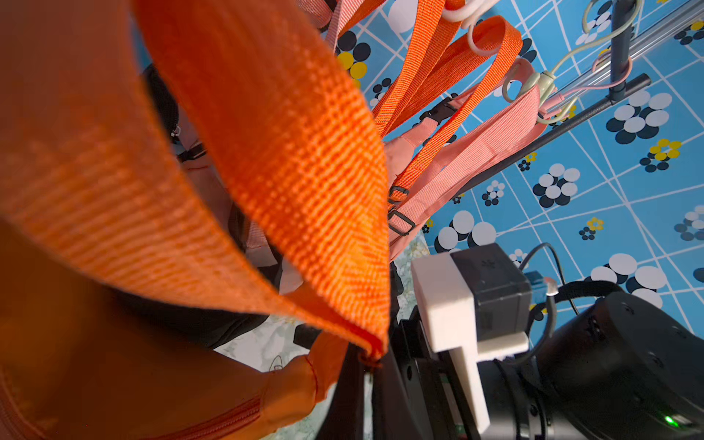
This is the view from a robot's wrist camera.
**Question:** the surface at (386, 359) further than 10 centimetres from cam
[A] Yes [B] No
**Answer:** B

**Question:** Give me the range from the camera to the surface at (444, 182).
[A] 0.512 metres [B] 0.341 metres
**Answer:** B

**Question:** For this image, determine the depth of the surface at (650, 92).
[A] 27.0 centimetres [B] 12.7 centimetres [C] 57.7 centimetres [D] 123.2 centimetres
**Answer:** C

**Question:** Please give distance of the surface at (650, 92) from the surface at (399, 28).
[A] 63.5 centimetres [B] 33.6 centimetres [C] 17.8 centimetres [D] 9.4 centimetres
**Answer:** A

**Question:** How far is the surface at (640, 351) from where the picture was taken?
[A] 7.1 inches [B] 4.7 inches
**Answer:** B

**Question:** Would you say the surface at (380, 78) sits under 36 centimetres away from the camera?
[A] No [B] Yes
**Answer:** A

